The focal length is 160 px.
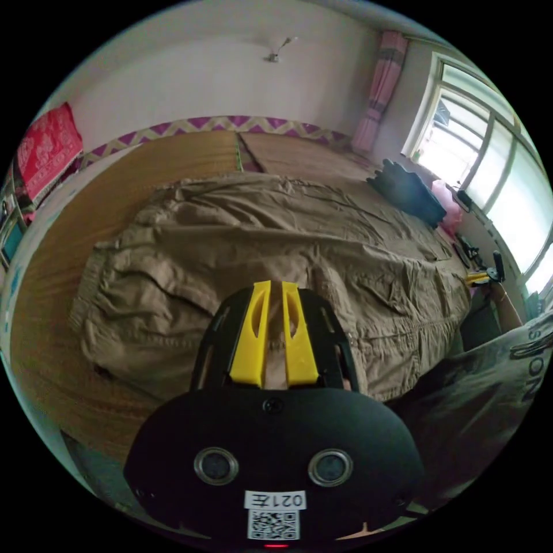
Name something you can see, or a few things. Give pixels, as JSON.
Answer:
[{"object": "light brown pants", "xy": [276, 242]}]

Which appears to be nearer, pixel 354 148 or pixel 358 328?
pixel 358 328

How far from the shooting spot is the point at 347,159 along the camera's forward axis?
3.654ft

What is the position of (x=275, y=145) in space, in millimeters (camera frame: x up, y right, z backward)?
(951, -30, -913)

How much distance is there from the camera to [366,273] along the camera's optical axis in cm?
30.7

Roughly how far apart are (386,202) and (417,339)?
664mm

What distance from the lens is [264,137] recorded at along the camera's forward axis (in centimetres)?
106.5

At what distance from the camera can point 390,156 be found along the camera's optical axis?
127.0 centimetres

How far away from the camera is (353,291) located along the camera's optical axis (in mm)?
282

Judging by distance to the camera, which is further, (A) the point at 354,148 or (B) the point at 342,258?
(A) the point at 354,148

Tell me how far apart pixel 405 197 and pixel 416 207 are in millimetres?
84

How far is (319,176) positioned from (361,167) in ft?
2.523

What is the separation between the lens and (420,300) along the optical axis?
309 millimetres

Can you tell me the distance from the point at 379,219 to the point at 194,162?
32.40 inches

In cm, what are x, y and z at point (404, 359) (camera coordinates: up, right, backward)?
(-14.8, 23.5, -23.0)

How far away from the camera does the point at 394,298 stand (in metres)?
0.292

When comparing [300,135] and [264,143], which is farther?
[300,135]

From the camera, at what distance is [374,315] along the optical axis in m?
0.261
